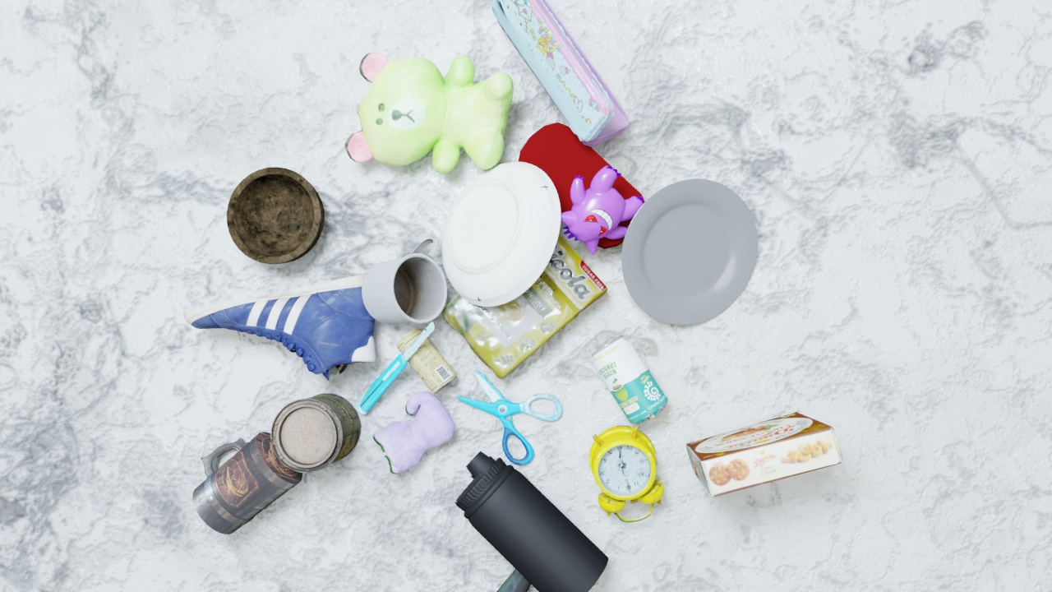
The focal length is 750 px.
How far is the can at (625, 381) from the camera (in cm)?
92.1
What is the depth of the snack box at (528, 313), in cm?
94.0
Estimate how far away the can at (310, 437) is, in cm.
94.1
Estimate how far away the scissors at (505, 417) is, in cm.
95.4
